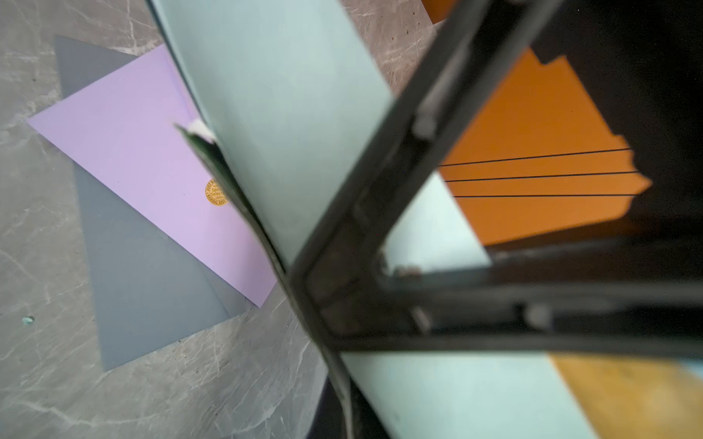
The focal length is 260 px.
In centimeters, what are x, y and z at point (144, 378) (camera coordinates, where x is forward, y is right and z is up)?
(21.5, -17.0, -12.1)

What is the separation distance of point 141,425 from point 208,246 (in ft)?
0.466

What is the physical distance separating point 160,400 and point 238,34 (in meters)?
0.289

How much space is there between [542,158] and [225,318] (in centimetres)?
58.8

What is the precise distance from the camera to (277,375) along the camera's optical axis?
0.317 meters

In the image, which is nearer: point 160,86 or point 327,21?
point 327,21

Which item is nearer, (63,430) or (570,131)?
(63,430)

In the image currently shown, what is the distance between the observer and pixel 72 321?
181 mm

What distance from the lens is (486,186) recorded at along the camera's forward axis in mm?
560

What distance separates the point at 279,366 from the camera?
31.9 centimetres

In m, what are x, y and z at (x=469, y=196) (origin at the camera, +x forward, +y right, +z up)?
(0.580, 0.265, 0.049)

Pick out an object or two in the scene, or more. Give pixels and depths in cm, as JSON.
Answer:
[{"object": "lilac envelope", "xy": [148, 155], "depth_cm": 19.5}, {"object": "grey sheet", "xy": [148, 298], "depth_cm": 21.2}]

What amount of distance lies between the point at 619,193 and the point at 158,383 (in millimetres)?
657

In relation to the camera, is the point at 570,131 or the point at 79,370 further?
the point at 570,131

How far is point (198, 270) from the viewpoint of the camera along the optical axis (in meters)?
0.240

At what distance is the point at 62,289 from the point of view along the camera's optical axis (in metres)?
0.176

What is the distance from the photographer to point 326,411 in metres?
0.067

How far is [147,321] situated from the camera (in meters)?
0.213
